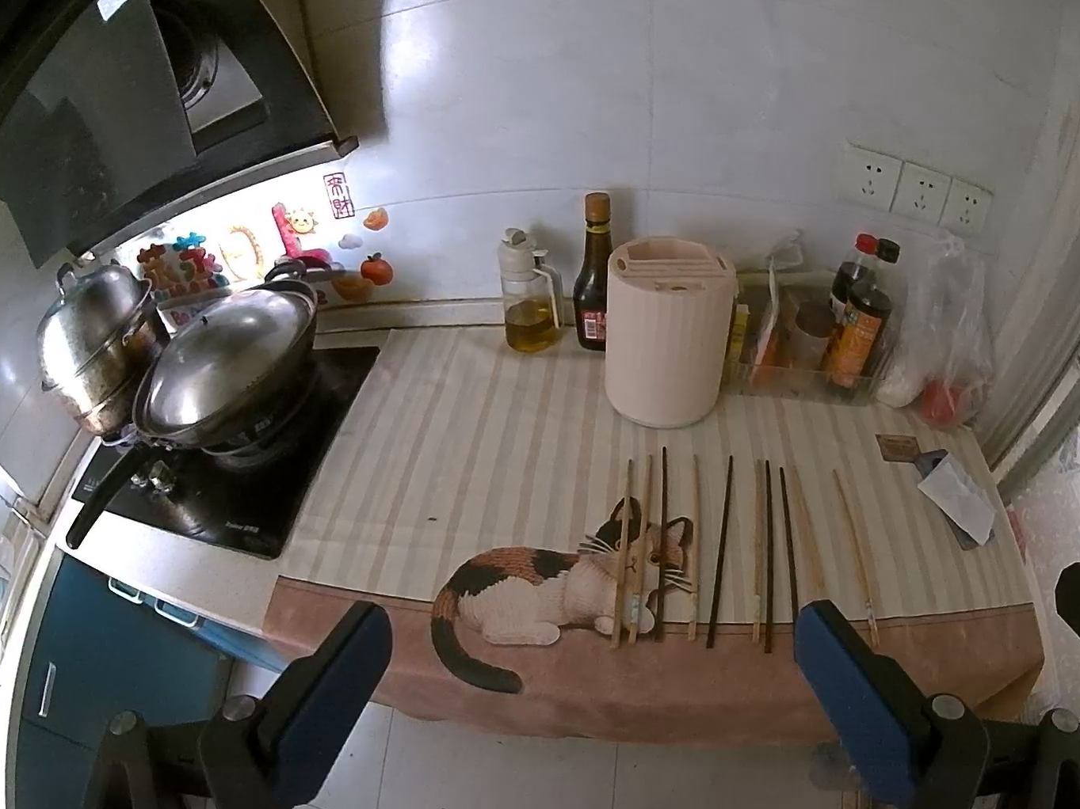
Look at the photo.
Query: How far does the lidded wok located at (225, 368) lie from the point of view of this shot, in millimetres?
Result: about 514 millimetres
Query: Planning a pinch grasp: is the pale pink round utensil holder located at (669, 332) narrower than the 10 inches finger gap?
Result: yes
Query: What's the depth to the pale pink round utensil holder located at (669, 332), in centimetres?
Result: about 51.0 centimetres
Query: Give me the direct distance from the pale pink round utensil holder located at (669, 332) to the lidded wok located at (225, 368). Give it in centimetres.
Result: about 57.8 centimetres
